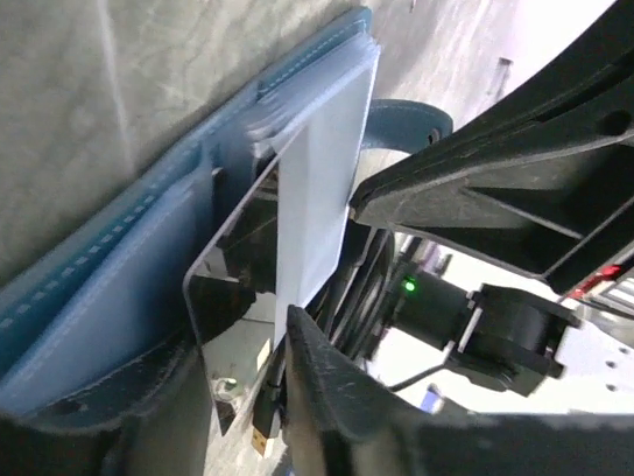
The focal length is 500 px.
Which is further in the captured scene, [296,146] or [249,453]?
[249,453]

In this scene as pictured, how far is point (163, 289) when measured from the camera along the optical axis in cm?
10.5

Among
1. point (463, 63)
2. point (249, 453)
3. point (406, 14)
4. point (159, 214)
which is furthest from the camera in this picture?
point (463, 63)

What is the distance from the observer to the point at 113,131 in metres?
0.087

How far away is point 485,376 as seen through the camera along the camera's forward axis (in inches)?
16.95

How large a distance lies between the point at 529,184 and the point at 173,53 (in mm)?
134

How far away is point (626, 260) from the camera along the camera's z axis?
188 millimetres

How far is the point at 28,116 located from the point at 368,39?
108 mm

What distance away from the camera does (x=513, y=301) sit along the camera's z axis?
44.7 centimetres

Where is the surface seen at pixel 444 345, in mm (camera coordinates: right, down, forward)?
(115, 98, 467)

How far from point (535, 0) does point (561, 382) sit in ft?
1.186

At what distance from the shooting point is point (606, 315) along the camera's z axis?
75.2 cm

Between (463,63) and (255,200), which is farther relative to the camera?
(463,63)

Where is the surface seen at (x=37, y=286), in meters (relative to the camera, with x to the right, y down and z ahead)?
(-0.047, 0.008, 0.080)

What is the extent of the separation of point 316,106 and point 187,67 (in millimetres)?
39

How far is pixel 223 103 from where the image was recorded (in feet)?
0.375

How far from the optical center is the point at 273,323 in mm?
163

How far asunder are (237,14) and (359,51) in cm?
5.0

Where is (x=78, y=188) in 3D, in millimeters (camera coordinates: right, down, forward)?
(-42, -9, 85)

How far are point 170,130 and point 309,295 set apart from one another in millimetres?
100

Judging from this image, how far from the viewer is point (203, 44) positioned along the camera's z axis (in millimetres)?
99

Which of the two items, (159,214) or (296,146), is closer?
(159,214)

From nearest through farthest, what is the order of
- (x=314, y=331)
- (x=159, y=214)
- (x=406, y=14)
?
(x=159, y=214) < (x=314, y=331) < (x=406, y=14)
